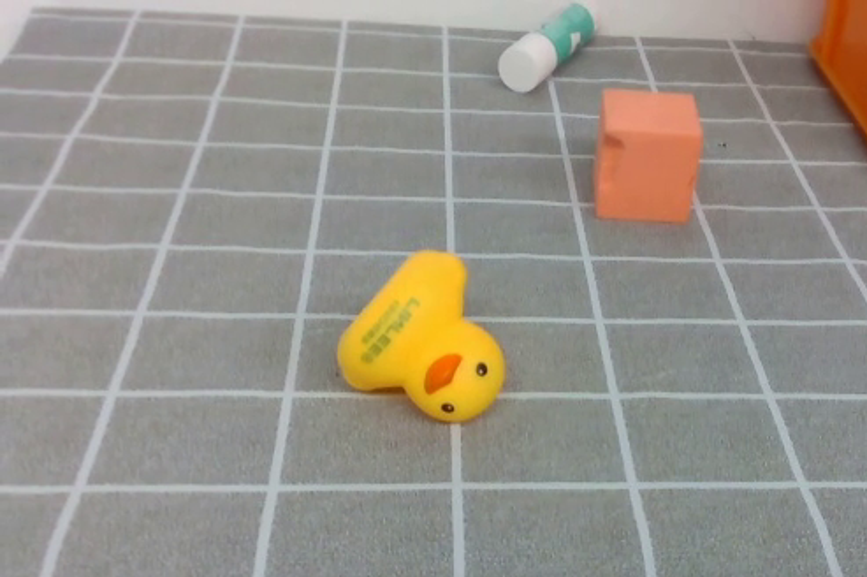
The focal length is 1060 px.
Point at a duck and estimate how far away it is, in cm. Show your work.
Location: (412, 342)
Endpoints: (374, 295), (493, 399)
Size in the image = √((493 − 374)² + (399 − 295)²) = 158 px
Physical size ≈ 4.4 cm
Depth = focal length × physical size ÷ size in the image = 1060 × 4.4 ÷ 158 = 29.5 cm
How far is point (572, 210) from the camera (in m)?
0.420
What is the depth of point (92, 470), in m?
0.289
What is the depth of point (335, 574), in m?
0.267
